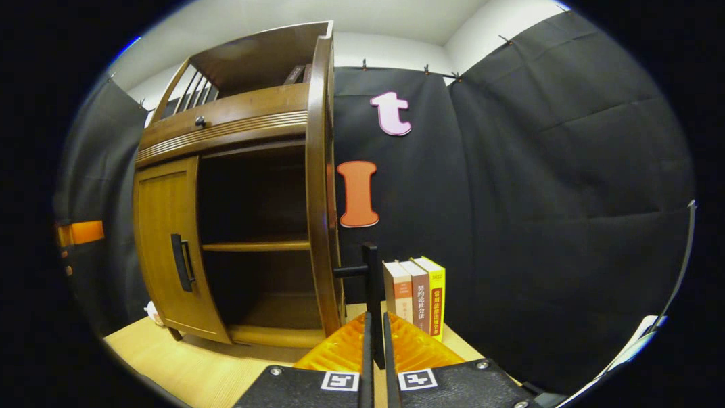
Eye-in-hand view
Measure the straight-line distance from the spot at pixel column 474, row 293 to the shelf @ column 255, row 245. I need it in mm. Digits only. 1066
Measure the straight-line distance from the spot at pixel column 501, row 258 to the spot at pixel column 517, row 189. I need it in mm. Digits only. 360
Measure the straight-line distance from the spot at pixel column 285, row 100 to the spot at pixel column 473, row 128. I need it in mm. Digits only. 1027
Measure the straight-line distance from the spot at pixel column 508, row 333 to the spot at pixel column 440, row 273. I need it in mm. Digits only. 699
Judging by depth only, is the shelf @ column 255, row 245 nearer to the viewer than the spot at pixel column 473, row 128? yes
